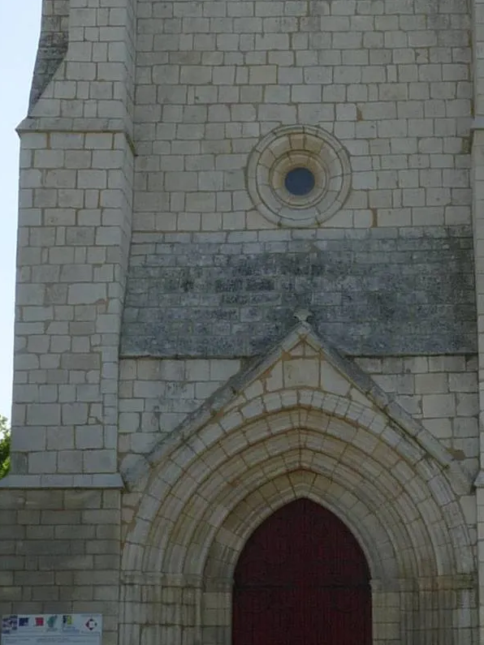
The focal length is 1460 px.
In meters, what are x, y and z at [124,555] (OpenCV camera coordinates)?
(-1.10, 2.18, 13.78)

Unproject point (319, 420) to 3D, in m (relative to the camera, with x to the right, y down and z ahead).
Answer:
(0.75, 0.95, 14.04)

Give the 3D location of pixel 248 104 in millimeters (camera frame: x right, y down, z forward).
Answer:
(72, -2288, 15177)

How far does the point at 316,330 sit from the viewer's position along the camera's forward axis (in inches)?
558

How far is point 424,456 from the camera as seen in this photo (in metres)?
13.8

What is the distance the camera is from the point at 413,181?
14810 mm

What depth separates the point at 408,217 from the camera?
579 inches

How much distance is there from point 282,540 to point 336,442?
3.91ft

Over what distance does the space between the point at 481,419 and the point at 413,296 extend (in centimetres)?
146

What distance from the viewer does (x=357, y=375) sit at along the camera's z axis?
45.6ft

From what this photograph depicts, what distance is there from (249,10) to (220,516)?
5362mm

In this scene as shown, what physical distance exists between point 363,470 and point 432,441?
780 millimetres

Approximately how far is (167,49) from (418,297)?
3824mm

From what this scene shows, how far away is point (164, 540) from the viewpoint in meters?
13.9

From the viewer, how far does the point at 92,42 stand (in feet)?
48.9

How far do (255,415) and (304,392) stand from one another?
0.52 m

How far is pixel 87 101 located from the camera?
14.7 meters

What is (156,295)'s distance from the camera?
1459 centimetres
